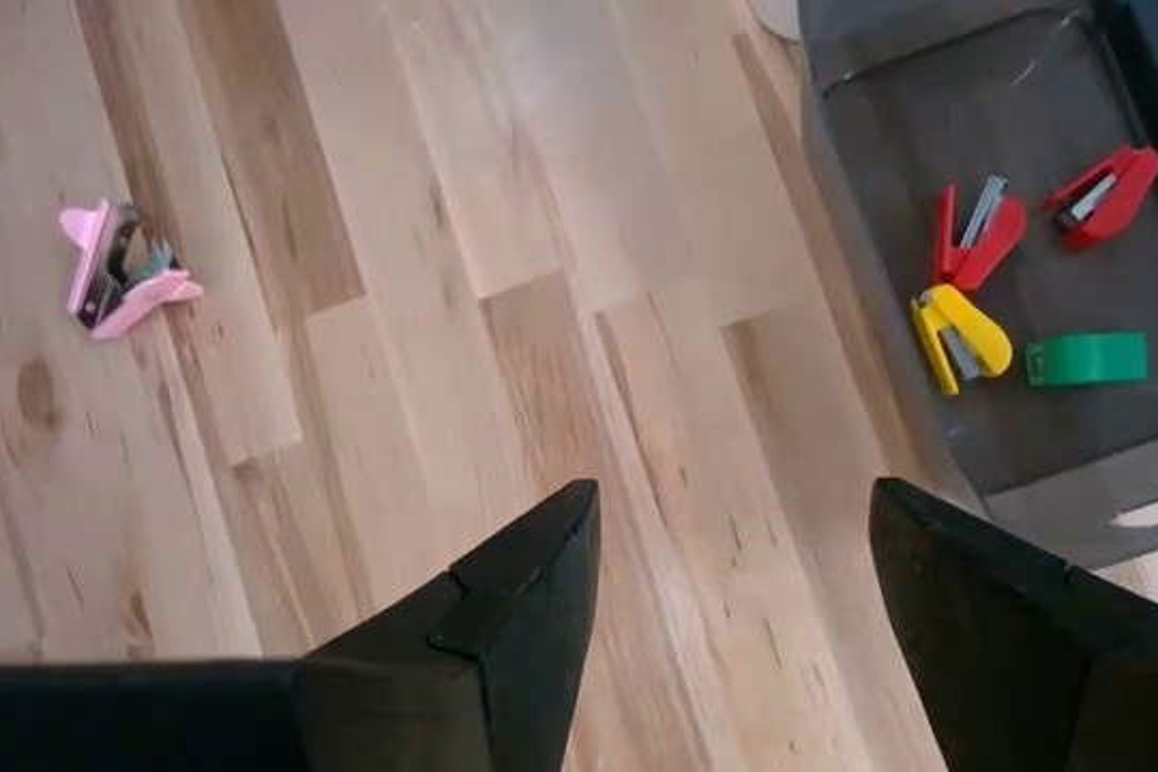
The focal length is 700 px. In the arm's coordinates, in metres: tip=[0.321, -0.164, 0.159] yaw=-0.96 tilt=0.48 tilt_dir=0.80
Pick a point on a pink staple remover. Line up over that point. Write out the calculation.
Pink staple remover: pixel (116, 275)
Spot straight below the gripper: (746, 478)
Gap right in the picture ≈ -0.261 m
Gap up in the picture ≈ 0.081 m
Picture right, in the arm's axes = (cos(yaw), sin(yaw)) = (cos(-0.96), sin(-0.96)) = (0.574, -0.819)
Picture up, in the arm's axes = (-sin(yaw), cos(yaw)) = (0.819, 0.574)
Move = gap right × picture right + gap up × picture up = -0.261 × (0.574, -0.819) + 0.081 × (0.819, 0.574) = (-0.083, 0.260) m
Goal = tip + move = (0.321, -0.164) + (-0.083, 0.260) = (0.238, 0.096) m
Distance to move = √((-0.083)² + 0.260²) = 0.273 m
Lined up already (within 0.02 m)? 0.273 ≥ 0.02, so no
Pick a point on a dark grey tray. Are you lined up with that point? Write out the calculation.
Dark grey tray: pixel (1053, 464)
Spot straight below the gripper: (746, 478)
Gap right in the picture ≈ 0.117 m
Gap up in the picture ≈ 0.006 m
Picture right, in the arm's axes = (cos(yaw), sin(yaw)) = (cos(-0.96), sin(-0.96)) = (0.574, -0.819)
Picture up, in the arm's axes = (-sin(yaw), cos(yaw)) = (0.819, 0.574)
Move = gap right × picture right + gap up × picture up = 0.117 × (0.574, -0.819) + 0.006 × (0.819, 0.574) = (0.072, -0.092) m
Goal = tip + move = (0.321, -0.164) + (0.072, -0.092) = (0.393, -0.256) m
Distance to move = √(0.072² + (-0.092)²) = 0.117 m
Lined up (within 0.02 m)? 0.117 ≥ 0.02, so no
